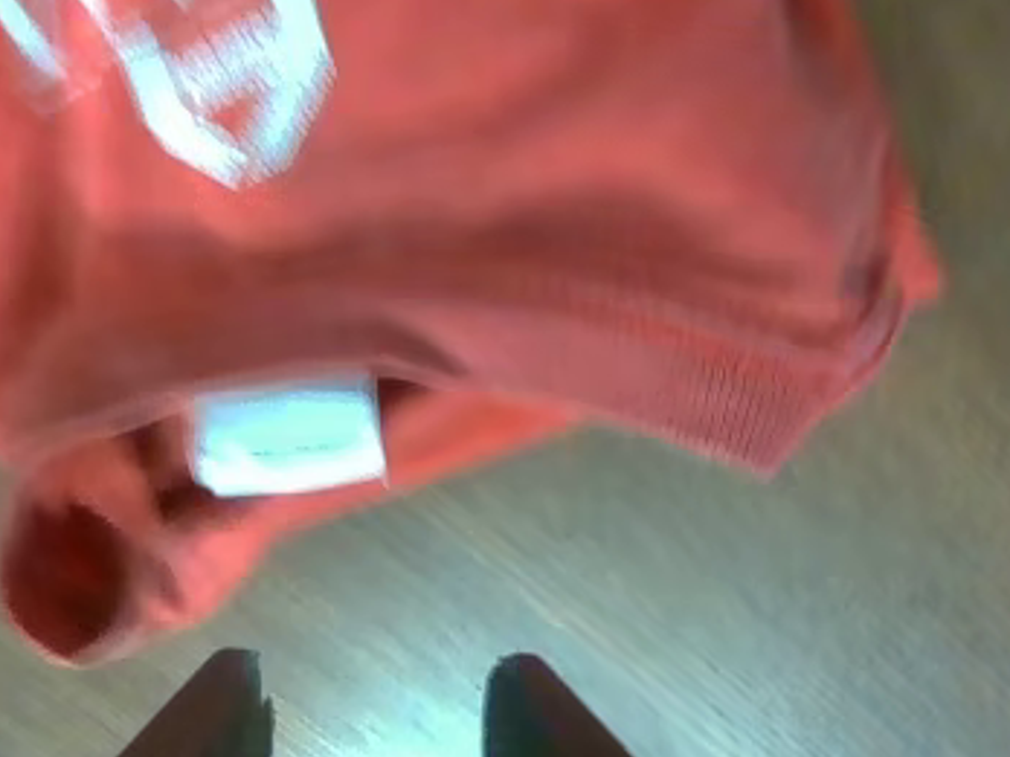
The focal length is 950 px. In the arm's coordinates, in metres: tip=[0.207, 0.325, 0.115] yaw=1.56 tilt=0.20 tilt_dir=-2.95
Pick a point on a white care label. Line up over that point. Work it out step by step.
White care label: pixel (285, 439)
Spot straight below the gripper: (390, 455)
Offset right in the image ≈ -0.018 m
Offset up in the image ≈ 0.003 m
Image right, in the arm's axes = (cos(yaw), sin(yaw)) = (cos(1.56), sin(1.56)) = (0.011, 1.000)
Image up, in the arm's axes = (-sin(yaw), cos(yaw)) = (-1.000, 0.011)
Move = offset right · image right + offset up · image up = -0.018 · (0.011, 1.000) + 0.003 · (-1.000, 0.011) = (-0.003, -0.018) m
New position = tip + move = (0.207, 0.325) + (-0.003, -0.018) = (0.204, 0.307) m
Distance to move = √((-0.003)² + (-0.018)²) = 0.018 m
Lined up before the move (within 0.02 m)? 0.018 < 0.02, so yes
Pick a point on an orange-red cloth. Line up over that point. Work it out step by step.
Orange-red cloth: pixel (285, 108)
Spot straight below the gripper: (390, 455)
Offset right in the image ≈ -0.019 m
Offset up in the image ≈ 0.060 m
Image right, in the arm's axes = (cos(yaw), sin(yaw)) = (cos(1.56), sin(1.56)) = (0.011, 1.000)
Image up, in the arm's axes = (-sin(yaw), cos(yaw)) = (-1.000, 0.011)
Move = offset right · image right + offset up · image up = -0.019 · (0.011, 1.000) + 0.060 · (-1.000, 0.011) = (-0.060, -0.018) m
New position = tip + move = (0.207, 0.325) + (-0.060, -0.018) = (0.147, 0.307) m
Distance to move = √((-0.060)² + (-0.018)²) = 0.063 m
Lined up before the move (within 0.02 m)? 0.063 ≥ 0.02, so no
